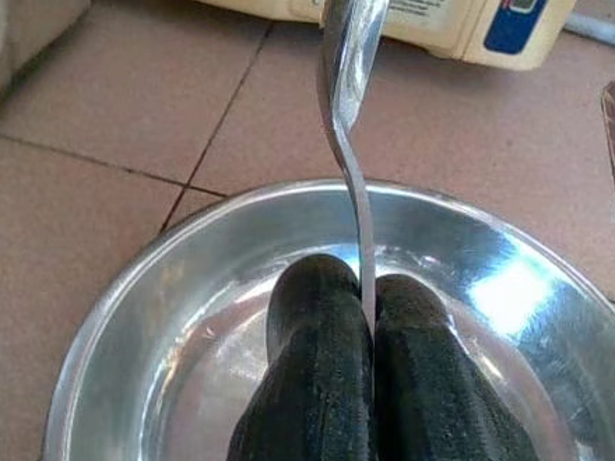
camera range to the spot at (123, 291):
15.6 cm.
the spot at (336, 328) distance to camera:
7.4 cm.
the spot at (401, 229) depth value:
19.5 cm.
the spot at (158, 349) z-depth:
16.8 cm.
dist the spot at (569, 201) to the spot at (158, 349):
19.2 cm.
lens-to-spot at (459, 148) distance:
26.5 cm.
direct distance the spot at (123, 291)–the spot at (401, 229):
9.3 cm.
sensor-to-spot at (125, 81) distance:
25.6 cm.
